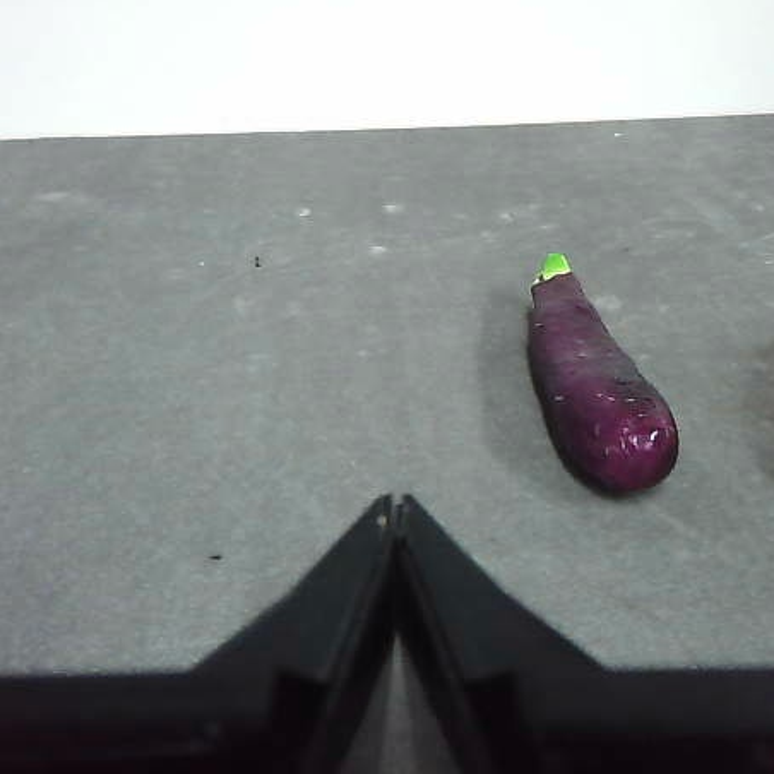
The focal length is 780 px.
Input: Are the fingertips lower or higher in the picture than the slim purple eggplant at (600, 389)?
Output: In the picture, the fingertips appear lower than the slim purple eggplant at (600, 389).
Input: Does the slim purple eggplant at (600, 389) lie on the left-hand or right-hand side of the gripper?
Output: Looks like right.
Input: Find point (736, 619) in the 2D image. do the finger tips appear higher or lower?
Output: The finger tips are higher in the 2D image.
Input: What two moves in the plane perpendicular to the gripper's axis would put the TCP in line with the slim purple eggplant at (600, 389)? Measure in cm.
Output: Move the gripper 8 cm right and 4 cm down.
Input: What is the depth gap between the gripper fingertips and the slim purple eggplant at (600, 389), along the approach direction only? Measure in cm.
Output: Approximately 17 cm.
